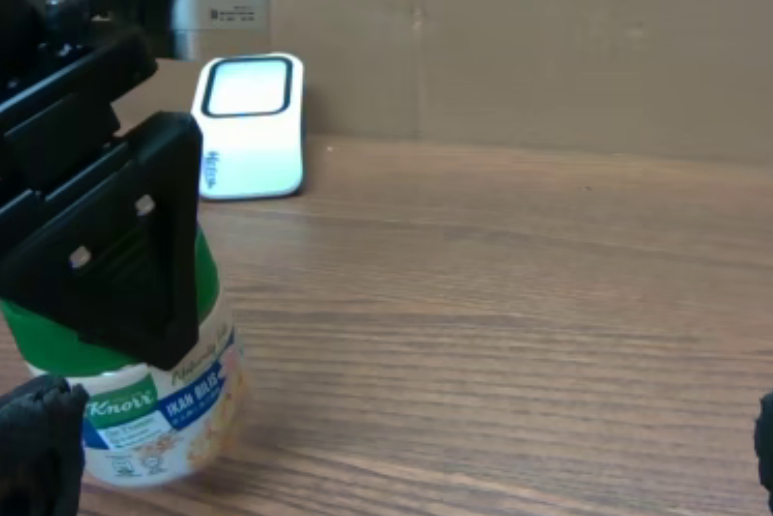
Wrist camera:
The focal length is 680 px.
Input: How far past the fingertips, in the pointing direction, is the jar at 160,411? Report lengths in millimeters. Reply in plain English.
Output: Measured along the approach axis, the fingertips are short of the jar at 160,411 by 95 millimeters.
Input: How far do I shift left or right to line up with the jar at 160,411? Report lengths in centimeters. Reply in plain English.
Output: To line the gripper up with the jar at 160,411, it needs to move 9.2 centimeters left.
